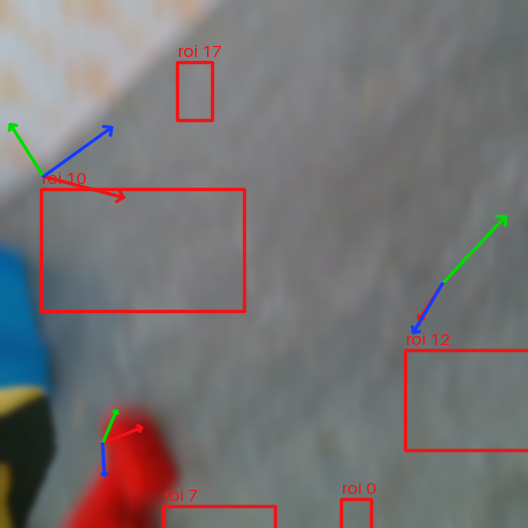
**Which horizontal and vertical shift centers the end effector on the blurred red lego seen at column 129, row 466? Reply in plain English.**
107 millimetres to the left and 211 millimetres down in the end effector's frame.

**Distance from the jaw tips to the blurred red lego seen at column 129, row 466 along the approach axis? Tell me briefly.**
Estimated 149 millimetres.

